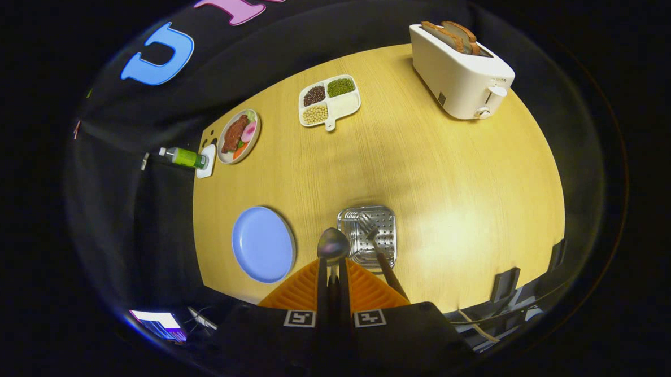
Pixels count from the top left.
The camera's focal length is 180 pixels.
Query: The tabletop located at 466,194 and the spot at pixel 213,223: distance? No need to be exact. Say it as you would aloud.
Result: six hundred ninety-nine millimetres
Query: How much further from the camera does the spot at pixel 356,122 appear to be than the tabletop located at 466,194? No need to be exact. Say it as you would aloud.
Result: one hundred twenty-five millimetres
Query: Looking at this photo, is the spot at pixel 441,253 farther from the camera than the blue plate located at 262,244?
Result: no
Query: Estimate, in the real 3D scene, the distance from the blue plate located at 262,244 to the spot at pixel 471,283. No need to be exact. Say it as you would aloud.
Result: four hundred fifty-five millimetres
